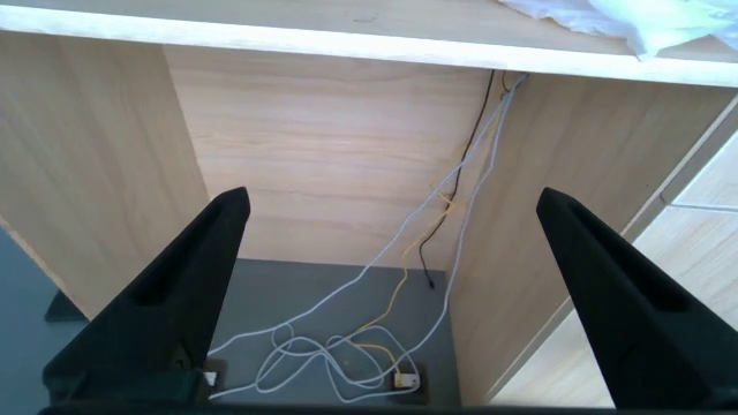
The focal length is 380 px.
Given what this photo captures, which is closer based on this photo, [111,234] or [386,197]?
[111,234]

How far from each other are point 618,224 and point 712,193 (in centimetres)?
10.2

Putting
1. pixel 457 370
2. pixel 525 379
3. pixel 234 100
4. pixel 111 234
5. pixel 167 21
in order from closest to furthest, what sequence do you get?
pixel 167 21, pixel 111 234, pixel 525 379, pixel 234 100, pixel 457 370

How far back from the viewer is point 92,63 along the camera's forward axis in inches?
23.75

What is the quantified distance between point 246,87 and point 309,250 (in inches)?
22.19

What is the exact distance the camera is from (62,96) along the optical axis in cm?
55.4

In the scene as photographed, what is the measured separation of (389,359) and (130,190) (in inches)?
30.25

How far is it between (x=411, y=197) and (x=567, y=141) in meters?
0.51

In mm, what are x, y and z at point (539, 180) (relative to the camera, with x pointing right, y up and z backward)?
(299, 72, -688)

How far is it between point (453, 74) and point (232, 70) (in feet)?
1.53

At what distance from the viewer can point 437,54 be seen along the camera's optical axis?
0.30m

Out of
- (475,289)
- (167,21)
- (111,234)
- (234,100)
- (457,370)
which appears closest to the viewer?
(167,21)

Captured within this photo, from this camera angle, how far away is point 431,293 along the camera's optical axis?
1230 millimetres

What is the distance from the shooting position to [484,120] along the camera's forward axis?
0.87 metres

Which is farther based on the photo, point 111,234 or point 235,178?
point 235,178

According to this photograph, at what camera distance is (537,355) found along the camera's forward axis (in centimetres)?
67.9

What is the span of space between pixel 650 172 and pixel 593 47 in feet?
0.68

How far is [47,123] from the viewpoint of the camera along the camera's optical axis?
0.53 meters

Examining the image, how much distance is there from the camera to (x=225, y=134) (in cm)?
93.1

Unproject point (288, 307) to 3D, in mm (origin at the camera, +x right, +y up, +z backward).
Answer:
(-245, -260, -1179)

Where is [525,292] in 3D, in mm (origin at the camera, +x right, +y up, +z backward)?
(285, -130, -717)

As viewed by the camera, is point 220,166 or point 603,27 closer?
point 603,27

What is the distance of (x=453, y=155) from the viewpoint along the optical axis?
959 mm
